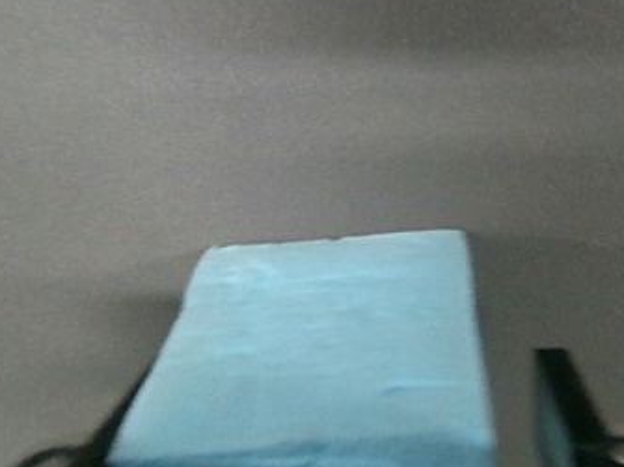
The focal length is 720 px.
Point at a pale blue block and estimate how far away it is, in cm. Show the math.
Position in the image: (304, 434)
Endpoints: (129, 413), (487, 401)
Apparent span = sqrt((487 - 129)^2 + (413 - 401)^2) = 358 px
Actual span ≈ 5.6 cm
Distance from the camera = focal length * actual span / apparent span = 720 * 5.6 / 358 = 11.3 cm
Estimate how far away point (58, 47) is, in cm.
14.4
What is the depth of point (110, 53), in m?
0.144
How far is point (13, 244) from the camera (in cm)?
16.0
